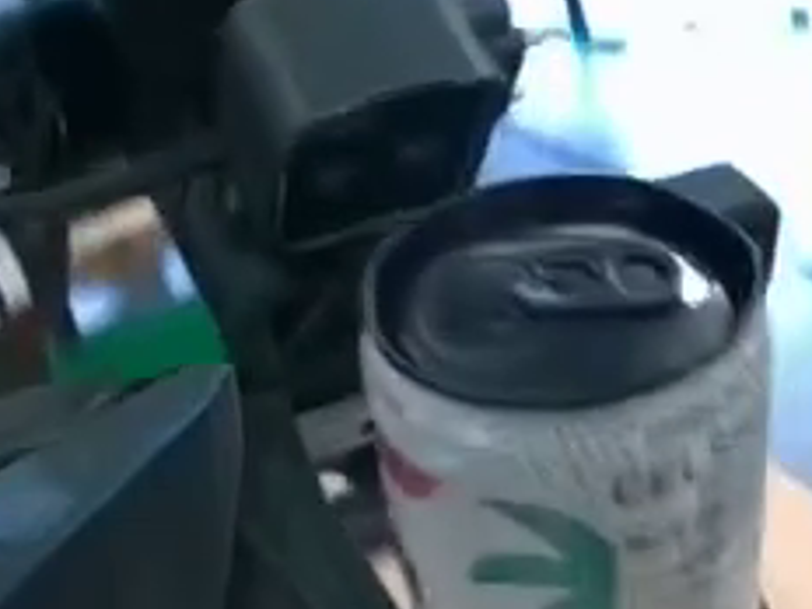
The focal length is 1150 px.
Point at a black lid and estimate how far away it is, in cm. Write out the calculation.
Location: (565, 288)
Edge pixels: (365, 292), (757, 292)
Size in pixels = 757 − 365 = 392 px
True size ≈ 5.4 cm
Distance from the camera = focal length × true size ÷ size in pixels = 1150 × 5.4 ÷ 392 = 15.8 cm
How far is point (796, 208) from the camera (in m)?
2.884
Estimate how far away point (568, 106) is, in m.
3.986
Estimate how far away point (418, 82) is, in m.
0.192
